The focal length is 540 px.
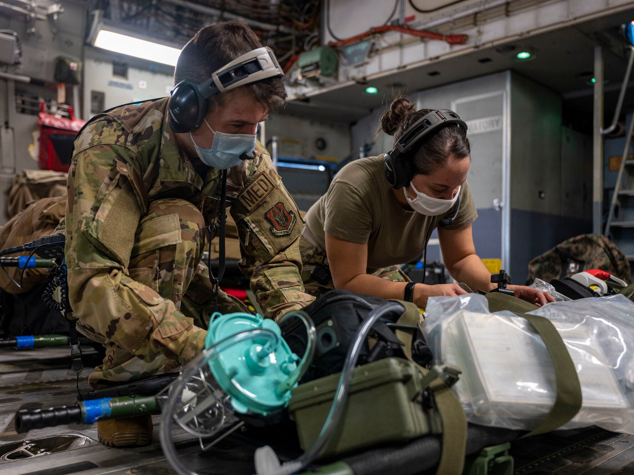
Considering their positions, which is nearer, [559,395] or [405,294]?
[559,395]

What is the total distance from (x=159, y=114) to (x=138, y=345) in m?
0.67

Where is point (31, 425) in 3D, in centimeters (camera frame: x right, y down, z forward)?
(-44, 29, 82)

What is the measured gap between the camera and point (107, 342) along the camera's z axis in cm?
130

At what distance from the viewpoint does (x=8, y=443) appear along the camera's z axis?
4.49 feet

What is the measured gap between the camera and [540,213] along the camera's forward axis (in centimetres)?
653

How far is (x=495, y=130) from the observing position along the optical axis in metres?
6.19

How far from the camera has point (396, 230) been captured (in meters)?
2.03

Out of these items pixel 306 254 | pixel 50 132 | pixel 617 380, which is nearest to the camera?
pixel 617 380

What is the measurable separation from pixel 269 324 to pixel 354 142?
802 cm

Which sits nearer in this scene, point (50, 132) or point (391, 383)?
point (391, 383)

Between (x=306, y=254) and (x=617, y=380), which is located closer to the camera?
(x=617, y=380)

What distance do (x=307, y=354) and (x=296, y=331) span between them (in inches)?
7.8

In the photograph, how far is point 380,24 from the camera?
655cm

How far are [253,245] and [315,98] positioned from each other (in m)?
6.18

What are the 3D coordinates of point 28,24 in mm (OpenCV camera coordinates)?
(-3563, -2624, 6524)

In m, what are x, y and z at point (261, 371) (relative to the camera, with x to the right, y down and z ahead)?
(-0.09, 0.22, 0.88)

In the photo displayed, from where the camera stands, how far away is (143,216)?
56.4 inches

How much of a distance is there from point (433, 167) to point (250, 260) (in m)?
0.67

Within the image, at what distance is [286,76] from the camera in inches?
285

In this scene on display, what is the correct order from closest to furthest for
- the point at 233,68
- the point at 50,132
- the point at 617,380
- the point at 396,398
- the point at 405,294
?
the point at 396,398, the point at 617,380, the point at 233,68, the point at 405,294, the point at 50,132

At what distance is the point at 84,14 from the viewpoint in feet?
22.9

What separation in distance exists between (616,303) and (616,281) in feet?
2.79
